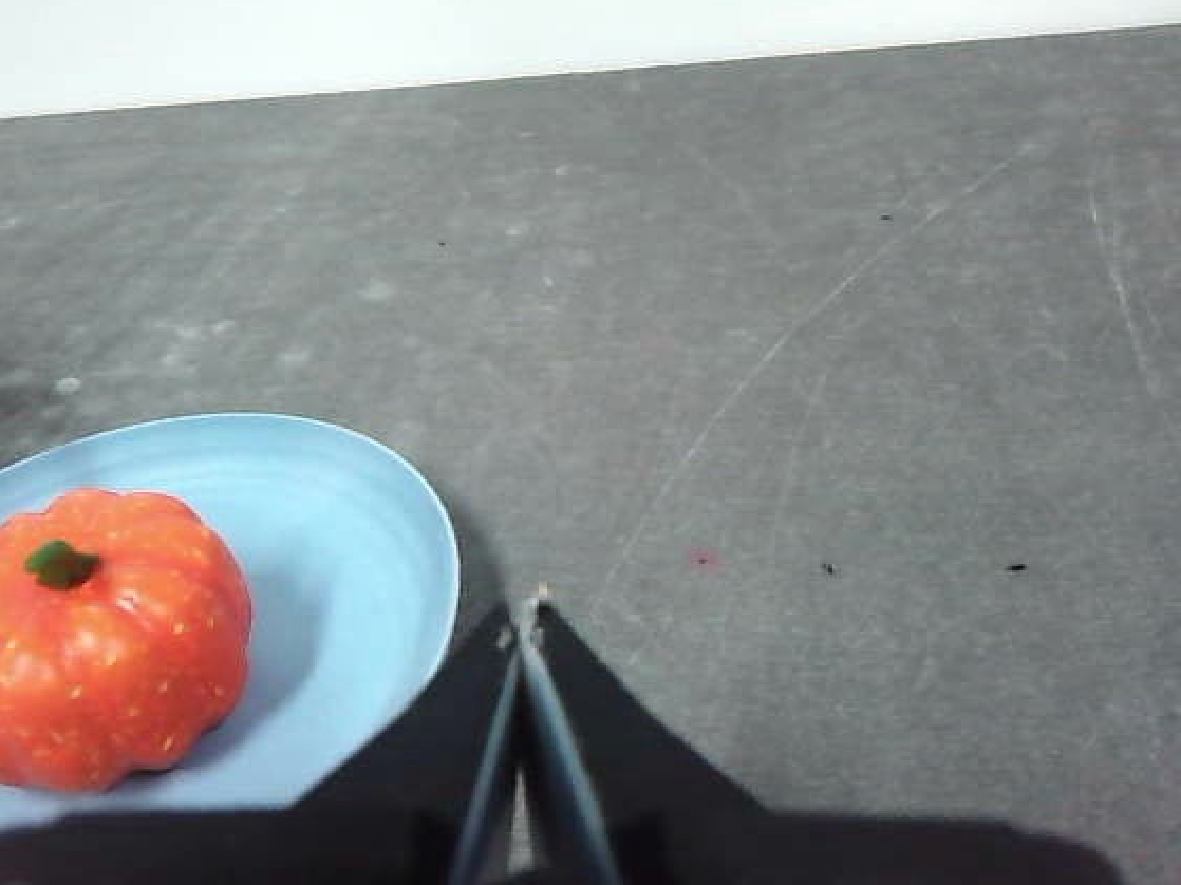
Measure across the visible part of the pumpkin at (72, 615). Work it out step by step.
Actual size ≈ 7.5 cm
Edges: (29, 514), (138, 768)
Apparent size = √((138 − 29)² + (768 − 514)²) = 276 px
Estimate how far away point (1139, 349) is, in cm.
35.5
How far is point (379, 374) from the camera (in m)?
0.41
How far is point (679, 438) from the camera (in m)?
0.35
